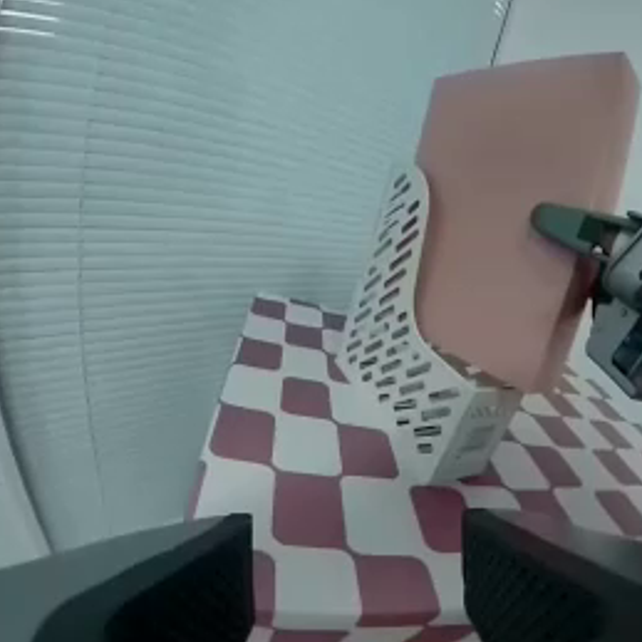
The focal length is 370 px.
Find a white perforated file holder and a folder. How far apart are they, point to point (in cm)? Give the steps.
White perforated file holder: pixel (400, 335), depth ≈ 43.9 cm
Folder: pixel (519, 209), depth ≈ 33.3 cm
Offset in the image plane ≈ 16.1 cm
Depth offset = 43.9 − 33.3 = 10.6 cm
Straight-line distance = √(offset in the image plane² + depth offset²) = √(16.1² + 10.6²) = 19.3 cm
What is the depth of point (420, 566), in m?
0.288
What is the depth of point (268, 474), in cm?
33.8
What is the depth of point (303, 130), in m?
0.668
